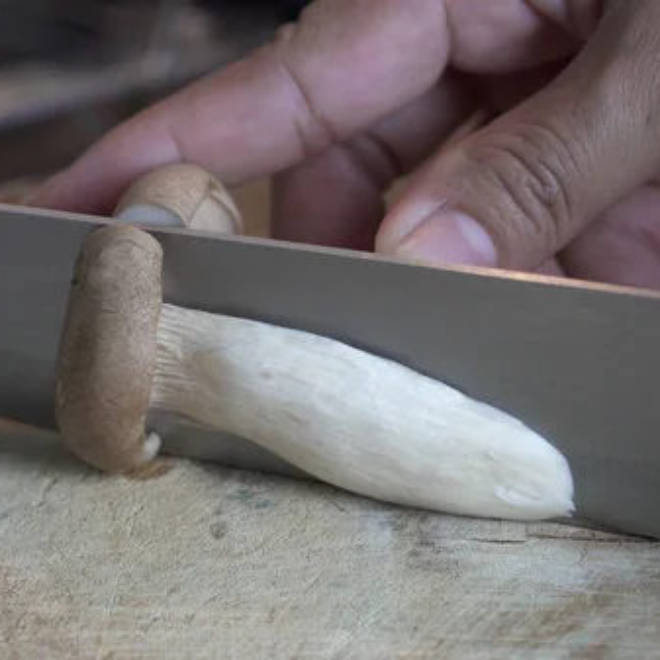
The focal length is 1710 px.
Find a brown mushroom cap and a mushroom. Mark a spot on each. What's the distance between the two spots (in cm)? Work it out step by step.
Brown mushroom cap: pixel (110, 349), depth ≈ 26.7 cm
Mushroom: pixel (279, 394), depth ≈ 27.6 cm
Difference in the image plane ≈ 2.7 cm
Depth difference = 27.6 − 26.7 = 0.9 cm
Total distance = √(difference in the image plane² + depth difference²) = √(2.7² + 0.9²) = 2.8 cm
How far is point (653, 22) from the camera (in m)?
0.285
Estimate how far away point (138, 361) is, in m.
0.269
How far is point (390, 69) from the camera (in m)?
0.337
